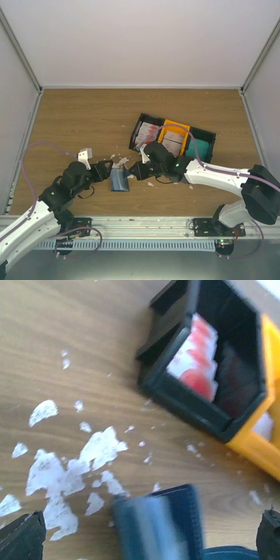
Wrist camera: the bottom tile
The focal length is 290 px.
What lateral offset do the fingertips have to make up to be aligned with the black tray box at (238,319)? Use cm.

About 11.8 centimetres right.

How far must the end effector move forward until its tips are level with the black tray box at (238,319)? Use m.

Estimated 0.332 metres.

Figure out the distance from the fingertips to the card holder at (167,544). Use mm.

Approximately 78 millimetres.

